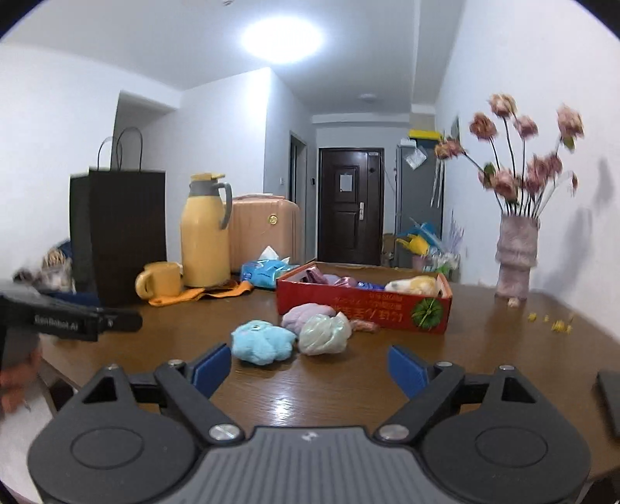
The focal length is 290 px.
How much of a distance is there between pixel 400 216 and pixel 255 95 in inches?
86.81

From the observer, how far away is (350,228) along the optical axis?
499.1cm

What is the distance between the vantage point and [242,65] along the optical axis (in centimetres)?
256.2

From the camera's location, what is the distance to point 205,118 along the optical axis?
9.854ft

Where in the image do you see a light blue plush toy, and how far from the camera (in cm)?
(264, 343), 37.5 cm

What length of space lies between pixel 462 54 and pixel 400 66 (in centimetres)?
122.5

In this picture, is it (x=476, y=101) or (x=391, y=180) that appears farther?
(x=391, y=180)

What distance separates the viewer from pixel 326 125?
4572 millimetres

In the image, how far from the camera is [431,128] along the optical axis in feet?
10.796

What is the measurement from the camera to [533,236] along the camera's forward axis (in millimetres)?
613

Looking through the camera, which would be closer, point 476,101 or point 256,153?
point 476,101

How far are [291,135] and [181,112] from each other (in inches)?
62.25

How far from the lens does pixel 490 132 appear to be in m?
0.539

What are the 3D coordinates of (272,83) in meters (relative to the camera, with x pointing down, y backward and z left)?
(-2.337, -2.830, 0.459)

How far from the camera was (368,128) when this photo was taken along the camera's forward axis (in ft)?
14.700

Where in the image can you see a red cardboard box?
(364, 308)

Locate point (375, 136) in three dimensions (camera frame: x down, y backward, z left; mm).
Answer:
(-2500, -4497, -1113)

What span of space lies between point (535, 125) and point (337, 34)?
2.485 m

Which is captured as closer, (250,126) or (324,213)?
(250,126)
